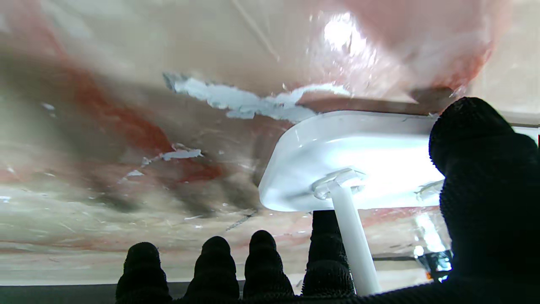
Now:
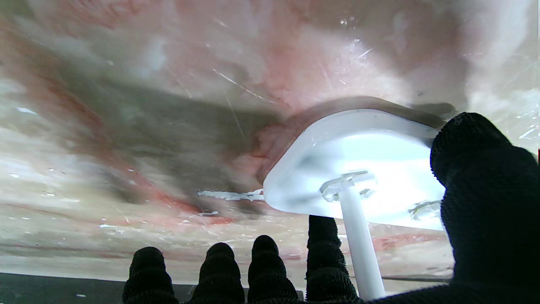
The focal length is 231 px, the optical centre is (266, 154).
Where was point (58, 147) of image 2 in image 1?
out of view
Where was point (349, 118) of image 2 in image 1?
moved
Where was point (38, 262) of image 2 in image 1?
out of view
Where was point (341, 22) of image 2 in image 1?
out of view
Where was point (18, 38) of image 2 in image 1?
out of view
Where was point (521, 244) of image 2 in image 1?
on the gripper
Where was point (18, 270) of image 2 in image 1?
out of view
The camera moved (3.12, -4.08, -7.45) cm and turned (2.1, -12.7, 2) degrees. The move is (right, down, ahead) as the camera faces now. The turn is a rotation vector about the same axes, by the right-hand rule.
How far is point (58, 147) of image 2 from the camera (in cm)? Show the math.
Same point in image 1: out of view, so can't triangulate
Estimated depth ≈ 10.4 cm
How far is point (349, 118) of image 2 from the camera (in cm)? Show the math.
Same point in image 1: it moved, so can't triangulate
Estimated depth ≈ 8.1 cm
